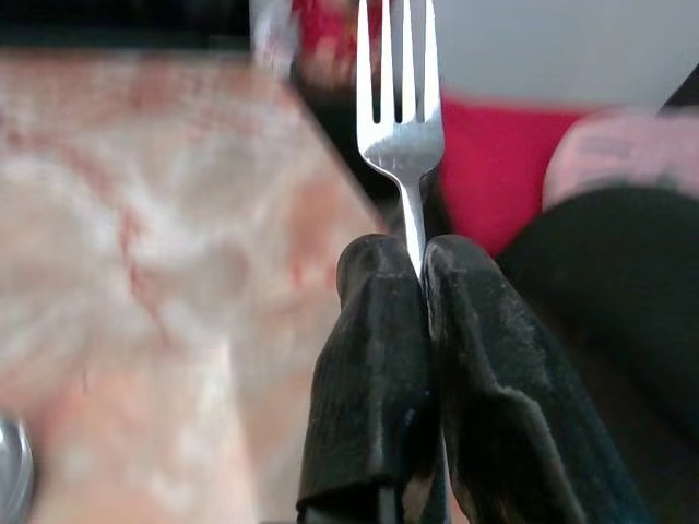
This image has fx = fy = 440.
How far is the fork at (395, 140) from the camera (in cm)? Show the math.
True size ≈ 2.4 cm
Opposite edges: (357, 142), (443, 138)
Size in pixels = sqrt((443 - 357)^2 + (142 - 138)^2) = 86 px
Depth = focal length * true size / size in pixels = 440 * 2.4 / 86 = 12.3 cm
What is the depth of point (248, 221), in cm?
33.7
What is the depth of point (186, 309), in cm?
25.7
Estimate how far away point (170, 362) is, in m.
0.23
